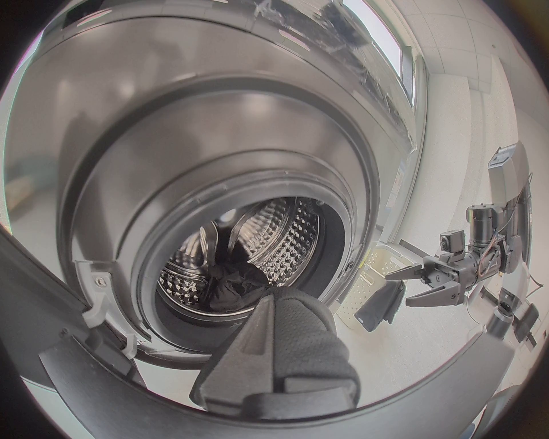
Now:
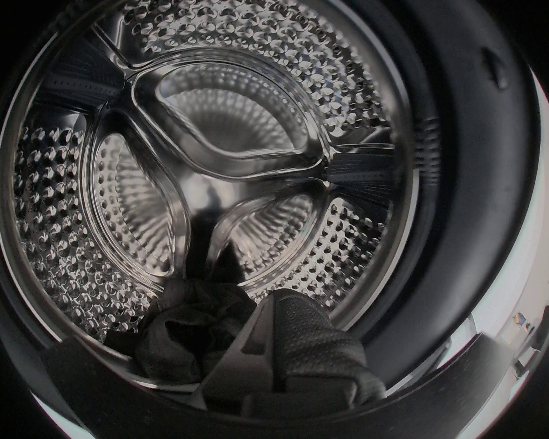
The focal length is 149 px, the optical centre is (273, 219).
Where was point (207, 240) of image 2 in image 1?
[228, 238]
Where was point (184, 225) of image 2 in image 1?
[214, 233]
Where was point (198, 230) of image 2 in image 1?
[223, 233]
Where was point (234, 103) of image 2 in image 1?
hidden
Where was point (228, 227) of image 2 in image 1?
[238, 227]
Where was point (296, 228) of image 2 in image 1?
[277, 218]
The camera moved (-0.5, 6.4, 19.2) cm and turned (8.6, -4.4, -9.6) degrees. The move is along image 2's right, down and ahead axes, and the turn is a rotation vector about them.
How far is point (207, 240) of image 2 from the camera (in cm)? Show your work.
Same point in image 1: (228, 238)
Lens distortion: small
With the camera's turn undone = (228, 238) rotated by (-8.6, 4.4, 9.6) degrees = (235, 254)
Shift in x = 235 - 207 = 28 px
Pixels from centre = 235 - 273 = -38 px
Depth = (focal length * move right - pixels from centre * move ahead) / shift = (149 * (-0.5) - (-38) * 19.2) / 28 = (-74.5 - (-729.6)) / 28 = 655.1 / 28 = 23.4 cm
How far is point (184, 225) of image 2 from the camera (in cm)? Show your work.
Same point in image 1: (214, 233)
Lens distortion: too large to triangulate
Depth by eye ~ 21.1 cm
